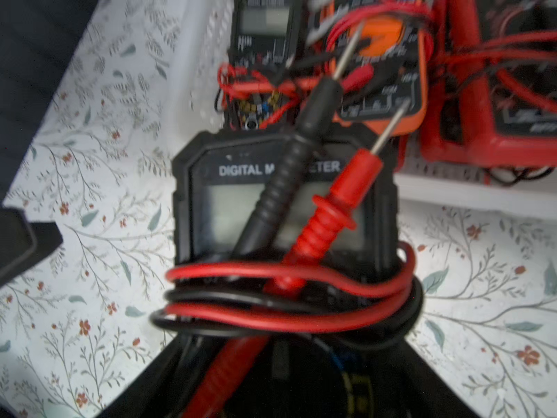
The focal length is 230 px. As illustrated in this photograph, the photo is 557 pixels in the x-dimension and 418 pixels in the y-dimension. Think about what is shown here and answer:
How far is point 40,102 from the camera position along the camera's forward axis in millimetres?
411

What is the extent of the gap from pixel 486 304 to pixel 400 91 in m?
0.204

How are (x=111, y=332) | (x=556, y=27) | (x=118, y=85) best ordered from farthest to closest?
(x=118, y=85) → (x=111, y=332) → (x=556, y=27)

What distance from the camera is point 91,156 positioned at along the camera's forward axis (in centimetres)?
36.3

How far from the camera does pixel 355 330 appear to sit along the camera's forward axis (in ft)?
0.223

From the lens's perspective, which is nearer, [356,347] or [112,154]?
[356,347]

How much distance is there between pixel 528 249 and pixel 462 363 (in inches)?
4.70

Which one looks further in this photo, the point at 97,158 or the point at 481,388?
the point at 97,158

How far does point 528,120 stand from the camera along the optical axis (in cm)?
13.1

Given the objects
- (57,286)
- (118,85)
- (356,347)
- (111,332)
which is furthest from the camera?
(118,85)

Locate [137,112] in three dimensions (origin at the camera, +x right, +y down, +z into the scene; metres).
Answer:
(-0.207, -0.133, 0.356)

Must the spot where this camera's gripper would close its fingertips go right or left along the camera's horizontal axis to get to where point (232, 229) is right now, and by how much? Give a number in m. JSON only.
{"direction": "left", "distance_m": 0.021}

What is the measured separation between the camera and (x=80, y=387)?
12.04 inches

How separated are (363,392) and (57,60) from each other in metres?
0.600

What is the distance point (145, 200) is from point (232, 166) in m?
0.299

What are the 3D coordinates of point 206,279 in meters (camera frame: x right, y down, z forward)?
(-0.020, 0.019, 0.069)

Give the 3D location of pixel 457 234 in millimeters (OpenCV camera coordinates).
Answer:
(182, 24, 228)

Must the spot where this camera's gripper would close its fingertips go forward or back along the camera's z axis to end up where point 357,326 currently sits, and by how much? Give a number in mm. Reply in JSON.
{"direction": "back", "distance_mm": 36}

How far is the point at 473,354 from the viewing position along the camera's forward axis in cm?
21.0

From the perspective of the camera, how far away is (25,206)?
0.380 meters

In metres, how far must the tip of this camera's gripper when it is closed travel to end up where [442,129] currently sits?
0.193

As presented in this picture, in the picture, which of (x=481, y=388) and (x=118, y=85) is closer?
(x=481, y=388)

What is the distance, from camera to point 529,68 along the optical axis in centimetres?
13.3

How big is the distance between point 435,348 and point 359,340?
21.8 centimetres

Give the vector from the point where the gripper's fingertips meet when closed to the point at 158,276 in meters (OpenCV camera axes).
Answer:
(-0.155, 0.029, 0.209)

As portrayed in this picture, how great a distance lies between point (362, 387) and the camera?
6.3cm

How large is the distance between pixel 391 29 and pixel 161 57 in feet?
1.103
